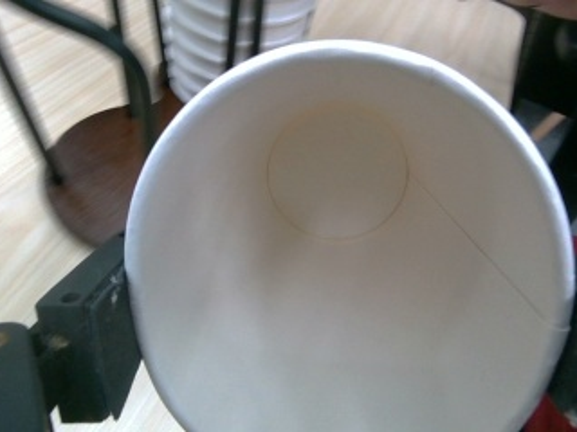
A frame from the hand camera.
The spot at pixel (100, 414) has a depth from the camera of 6.5 cm.
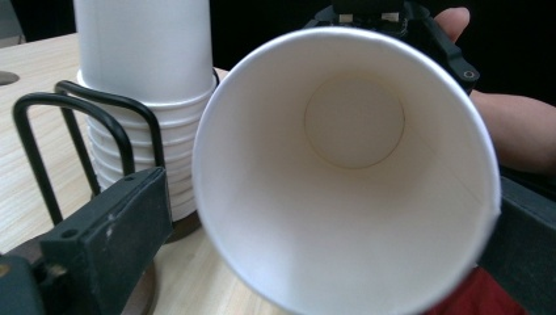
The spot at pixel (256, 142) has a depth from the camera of 11.4 cm.
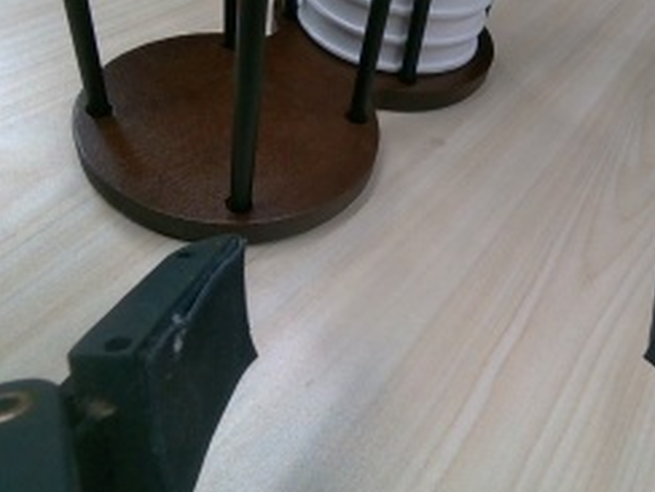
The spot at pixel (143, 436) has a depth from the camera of 7.0 cm.
